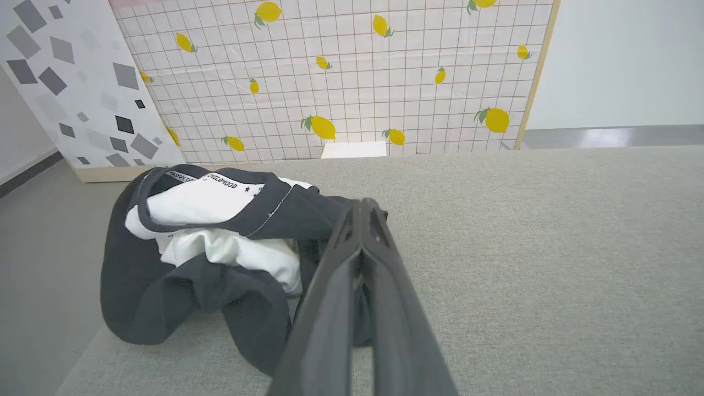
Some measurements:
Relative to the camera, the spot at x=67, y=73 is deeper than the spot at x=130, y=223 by 25.7 inches.
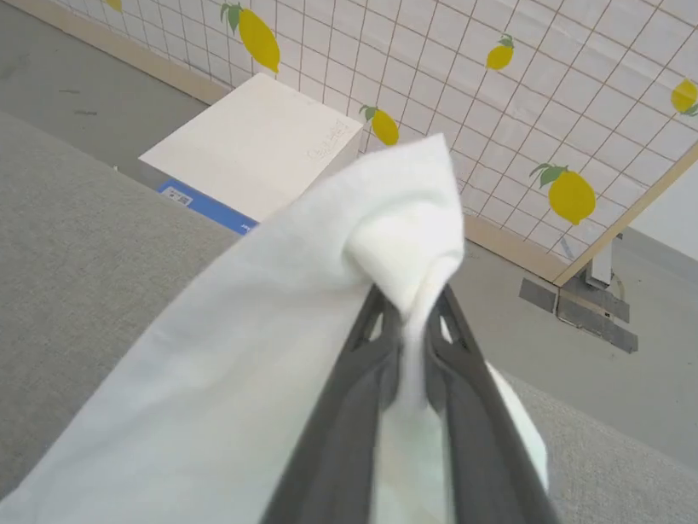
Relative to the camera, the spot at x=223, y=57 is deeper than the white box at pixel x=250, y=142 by 4.6 inches.
